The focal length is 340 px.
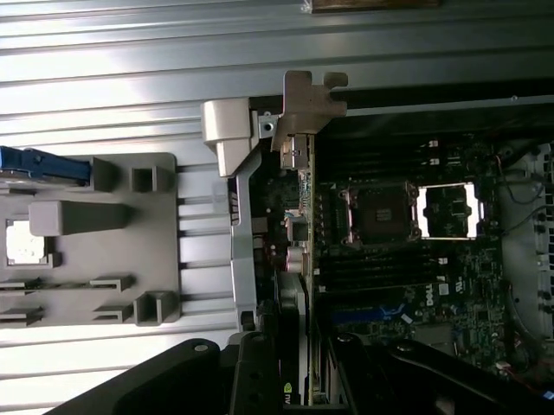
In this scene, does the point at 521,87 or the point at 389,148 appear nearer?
the point at 521,87

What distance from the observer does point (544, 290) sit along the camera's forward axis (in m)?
0.424

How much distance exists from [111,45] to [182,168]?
0.176 meters

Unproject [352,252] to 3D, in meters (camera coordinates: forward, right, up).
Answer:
(0.402, 0.090, -0.049)

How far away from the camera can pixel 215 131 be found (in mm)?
252

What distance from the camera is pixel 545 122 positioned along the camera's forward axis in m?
0.346

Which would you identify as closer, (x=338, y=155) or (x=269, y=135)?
(x=269, y=135)

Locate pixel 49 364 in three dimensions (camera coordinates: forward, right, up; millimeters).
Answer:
(421, -283, -191)

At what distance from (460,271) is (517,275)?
82 mm

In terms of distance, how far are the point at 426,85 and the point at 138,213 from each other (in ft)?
1.275

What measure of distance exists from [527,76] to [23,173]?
55.8 cm

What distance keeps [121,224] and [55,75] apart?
0.204 m

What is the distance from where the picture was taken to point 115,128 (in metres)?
0.418

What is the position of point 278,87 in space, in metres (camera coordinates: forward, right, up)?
(0.418, 0.003, 0.153)

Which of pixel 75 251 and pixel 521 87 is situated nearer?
pixel 521 87

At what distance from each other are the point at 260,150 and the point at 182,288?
233mm

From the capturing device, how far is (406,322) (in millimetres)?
405

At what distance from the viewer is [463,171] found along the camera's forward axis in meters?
0.405

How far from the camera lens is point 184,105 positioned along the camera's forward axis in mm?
418

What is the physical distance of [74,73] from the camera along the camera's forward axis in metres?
0.417

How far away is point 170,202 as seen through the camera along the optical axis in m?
0.414
